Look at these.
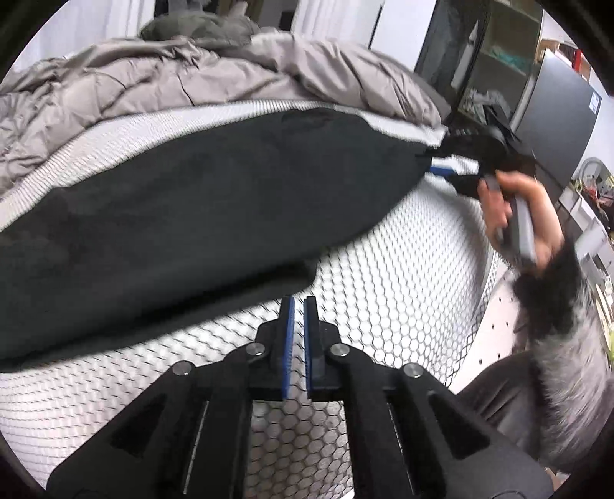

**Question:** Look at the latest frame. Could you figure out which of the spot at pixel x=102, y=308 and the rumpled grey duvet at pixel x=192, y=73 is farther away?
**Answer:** the rumpled grey duvet at pixel x=192, y=73

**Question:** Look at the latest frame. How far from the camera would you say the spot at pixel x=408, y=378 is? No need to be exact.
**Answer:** about 63 mm

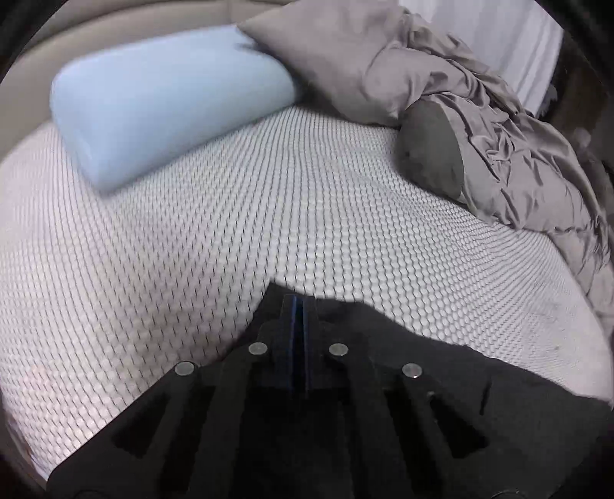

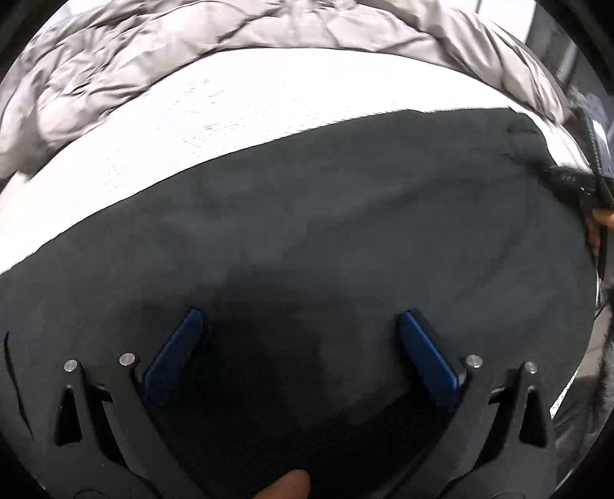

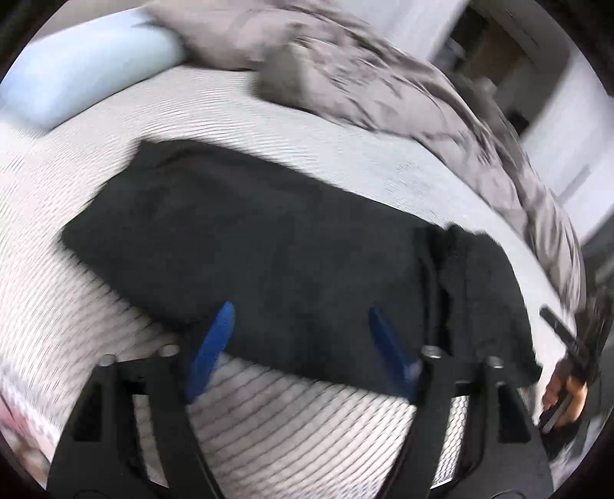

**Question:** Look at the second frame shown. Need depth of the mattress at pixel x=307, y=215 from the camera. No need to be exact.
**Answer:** about 256 mm

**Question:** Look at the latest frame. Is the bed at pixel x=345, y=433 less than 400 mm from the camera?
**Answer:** yes

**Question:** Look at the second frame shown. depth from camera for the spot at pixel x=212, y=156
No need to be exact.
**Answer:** about 297 mm

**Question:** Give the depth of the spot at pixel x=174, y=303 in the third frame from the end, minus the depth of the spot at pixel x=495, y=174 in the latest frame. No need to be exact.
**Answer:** -404 mm

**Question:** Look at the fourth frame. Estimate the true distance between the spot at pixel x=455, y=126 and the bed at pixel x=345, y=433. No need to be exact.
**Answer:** about 828 mm

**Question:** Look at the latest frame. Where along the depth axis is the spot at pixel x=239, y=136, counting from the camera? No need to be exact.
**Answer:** about 325 mm

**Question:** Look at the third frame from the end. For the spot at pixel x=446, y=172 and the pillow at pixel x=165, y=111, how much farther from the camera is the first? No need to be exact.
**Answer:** about 62 mm

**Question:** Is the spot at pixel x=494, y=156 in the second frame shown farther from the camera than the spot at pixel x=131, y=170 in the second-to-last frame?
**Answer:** yes

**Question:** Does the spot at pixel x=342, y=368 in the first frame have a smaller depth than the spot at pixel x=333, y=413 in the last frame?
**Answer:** yes

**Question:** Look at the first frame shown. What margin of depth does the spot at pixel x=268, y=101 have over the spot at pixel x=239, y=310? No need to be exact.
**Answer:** about 365 mm

